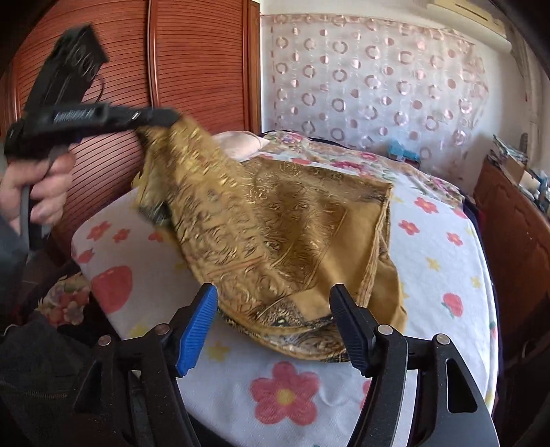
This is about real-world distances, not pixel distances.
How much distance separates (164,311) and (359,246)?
248 mm

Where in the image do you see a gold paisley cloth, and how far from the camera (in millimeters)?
(292, 234), 280 millimeters

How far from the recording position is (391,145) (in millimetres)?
1670

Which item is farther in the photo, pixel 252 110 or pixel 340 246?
pixel 252 110

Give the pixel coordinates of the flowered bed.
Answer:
[443, 261]

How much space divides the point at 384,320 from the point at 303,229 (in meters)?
0.152

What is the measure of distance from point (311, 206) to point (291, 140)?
1.223 m

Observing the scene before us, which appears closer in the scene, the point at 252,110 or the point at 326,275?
the point at 326,275

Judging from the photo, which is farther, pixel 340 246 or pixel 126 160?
pixel 126 160

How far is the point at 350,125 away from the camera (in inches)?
71.09

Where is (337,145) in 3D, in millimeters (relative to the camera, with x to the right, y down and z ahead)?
(451, -644, 1397)

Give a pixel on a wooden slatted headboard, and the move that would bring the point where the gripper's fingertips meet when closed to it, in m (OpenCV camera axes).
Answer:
[193, 65], offset (-0.415, -0.903, 0.652)

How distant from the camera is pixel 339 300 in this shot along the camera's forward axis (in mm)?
101

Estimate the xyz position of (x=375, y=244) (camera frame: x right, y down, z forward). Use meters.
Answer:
(0.129, 0.011, 0.256)

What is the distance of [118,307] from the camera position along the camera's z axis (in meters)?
0.213

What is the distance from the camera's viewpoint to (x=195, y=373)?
166 mm

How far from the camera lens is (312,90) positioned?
1782 millimetres

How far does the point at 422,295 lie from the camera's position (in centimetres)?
22.2

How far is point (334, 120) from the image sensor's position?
1.856 m

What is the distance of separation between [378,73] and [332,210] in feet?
6.381
